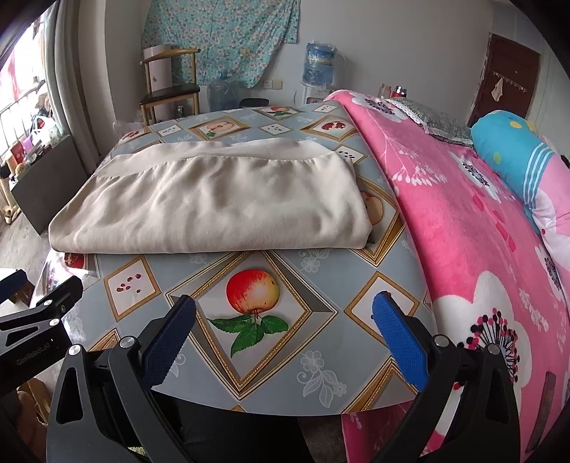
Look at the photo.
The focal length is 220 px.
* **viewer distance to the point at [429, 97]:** 65.7 in
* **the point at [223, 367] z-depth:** 6.7 in
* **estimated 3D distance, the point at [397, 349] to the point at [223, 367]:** 6.2 in
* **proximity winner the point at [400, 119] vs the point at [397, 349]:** The point at [397, 349]
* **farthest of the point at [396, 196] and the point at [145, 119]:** The point at [145, 119]
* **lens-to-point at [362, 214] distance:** 10.3 in
